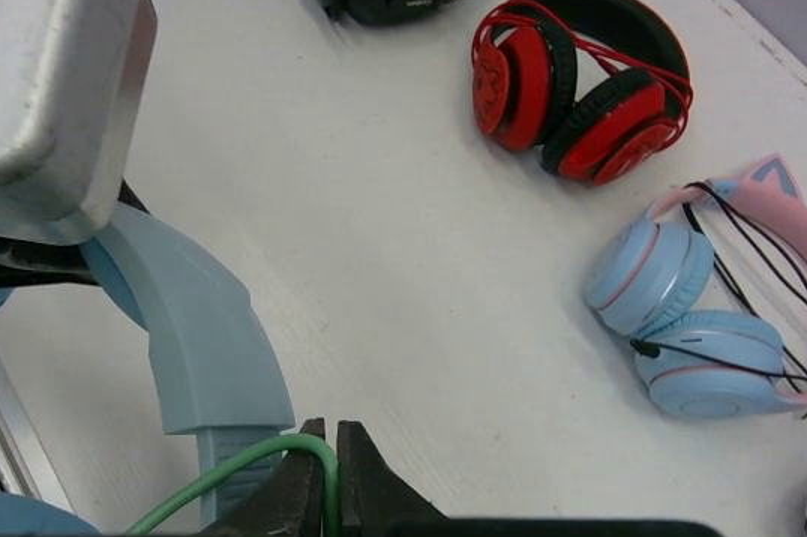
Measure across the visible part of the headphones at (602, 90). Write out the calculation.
Real size ≈ 17.5 cm
Opposite edges: (478, 28), (683, 131)
Apparent size = √((683 − 478)² + (131 − 28)²) = 229 px
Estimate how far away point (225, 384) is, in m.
0.145
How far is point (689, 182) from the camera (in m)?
0.475
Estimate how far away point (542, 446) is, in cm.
40.9
